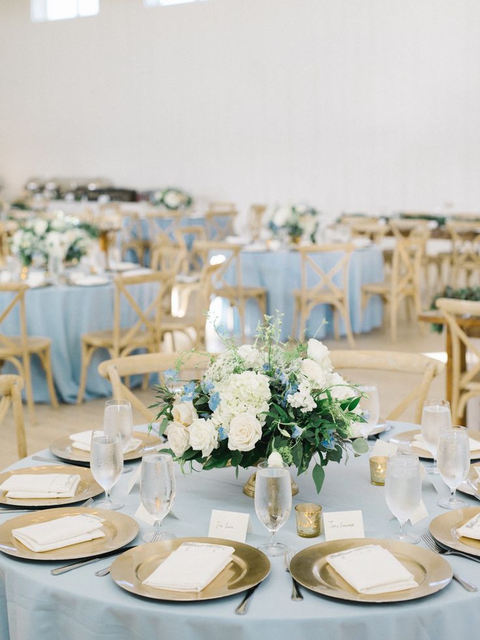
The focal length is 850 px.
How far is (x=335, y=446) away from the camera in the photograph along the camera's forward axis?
179 cm

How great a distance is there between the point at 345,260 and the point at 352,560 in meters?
5.41

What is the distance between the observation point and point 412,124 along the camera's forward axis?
11797mm

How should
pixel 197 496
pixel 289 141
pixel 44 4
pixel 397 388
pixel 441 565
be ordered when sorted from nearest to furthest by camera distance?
pixel 441 565
pixel 197 496
pixel 397 388
pixel 289 141
pixel 44 4

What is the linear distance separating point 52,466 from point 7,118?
53.1 ft

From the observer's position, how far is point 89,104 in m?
15.6

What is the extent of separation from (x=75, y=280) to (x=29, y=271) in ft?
2.46

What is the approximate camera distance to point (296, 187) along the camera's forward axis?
1308cm

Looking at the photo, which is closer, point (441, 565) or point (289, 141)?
point (441, 565)

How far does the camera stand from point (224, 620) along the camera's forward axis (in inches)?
53.0

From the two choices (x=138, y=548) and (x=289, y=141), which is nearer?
(x=138, y=548)

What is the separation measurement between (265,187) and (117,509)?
39.0 feet

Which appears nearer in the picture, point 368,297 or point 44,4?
point 368,297

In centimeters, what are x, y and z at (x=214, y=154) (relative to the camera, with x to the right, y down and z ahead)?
(-42, -273, 1397)

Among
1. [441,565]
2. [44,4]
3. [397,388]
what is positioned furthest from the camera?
[44,4]

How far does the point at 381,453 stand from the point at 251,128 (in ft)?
39.2

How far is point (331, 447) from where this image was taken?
176 cm

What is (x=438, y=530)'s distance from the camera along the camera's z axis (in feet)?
5.42

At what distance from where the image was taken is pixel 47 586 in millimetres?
1471

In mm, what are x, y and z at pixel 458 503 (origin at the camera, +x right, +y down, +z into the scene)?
(472, 395, 1828)

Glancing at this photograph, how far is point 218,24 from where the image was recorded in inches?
538

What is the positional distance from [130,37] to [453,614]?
14.7m

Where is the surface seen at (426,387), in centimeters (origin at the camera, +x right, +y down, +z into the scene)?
(60, 22, 273)
